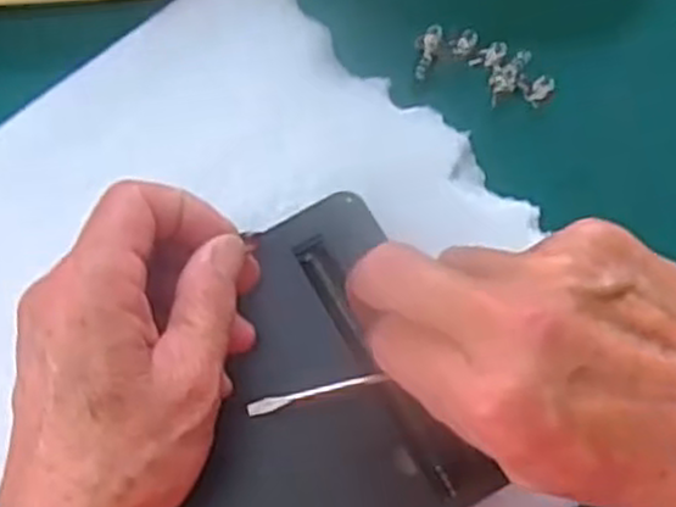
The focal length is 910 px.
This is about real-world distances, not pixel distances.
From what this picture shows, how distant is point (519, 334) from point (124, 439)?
0.11 meters

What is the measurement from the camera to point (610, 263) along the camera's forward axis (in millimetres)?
264

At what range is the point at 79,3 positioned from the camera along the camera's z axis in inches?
14.34

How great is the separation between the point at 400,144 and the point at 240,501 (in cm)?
14.6

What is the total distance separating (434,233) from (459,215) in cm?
1.2

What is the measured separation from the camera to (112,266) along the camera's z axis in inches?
10.07

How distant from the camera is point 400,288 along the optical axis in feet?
0.89

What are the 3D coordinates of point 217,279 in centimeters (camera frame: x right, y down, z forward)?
(-3.8, 0.8, 28.6)

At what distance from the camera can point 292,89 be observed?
357 mm

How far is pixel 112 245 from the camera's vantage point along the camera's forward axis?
26.0 centimetres

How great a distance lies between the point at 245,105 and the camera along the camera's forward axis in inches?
13.89

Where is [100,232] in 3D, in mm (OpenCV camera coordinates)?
(-70, -6, 263)

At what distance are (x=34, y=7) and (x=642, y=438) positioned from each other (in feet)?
0.91

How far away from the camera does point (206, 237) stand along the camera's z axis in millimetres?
293

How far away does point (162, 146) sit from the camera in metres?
0.34

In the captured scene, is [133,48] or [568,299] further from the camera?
[133,48]

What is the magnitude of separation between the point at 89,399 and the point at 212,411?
0.123ft

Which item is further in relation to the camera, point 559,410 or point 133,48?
point 133,48

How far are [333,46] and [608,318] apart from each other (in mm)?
166

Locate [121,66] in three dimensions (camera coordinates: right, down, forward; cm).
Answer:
(-8.5, -7.4, 34.7)
